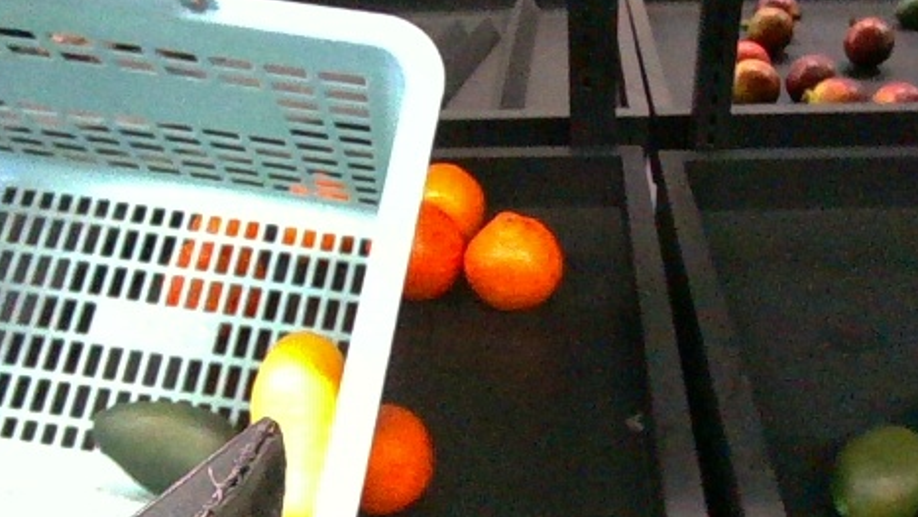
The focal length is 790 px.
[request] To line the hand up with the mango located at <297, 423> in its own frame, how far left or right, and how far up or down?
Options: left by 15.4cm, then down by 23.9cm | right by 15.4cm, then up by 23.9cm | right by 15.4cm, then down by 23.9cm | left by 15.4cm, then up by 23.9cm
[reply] left by 15.4cm, then down by 23.9cm
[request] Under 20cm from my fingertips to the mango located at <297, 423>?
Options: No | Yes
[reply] No
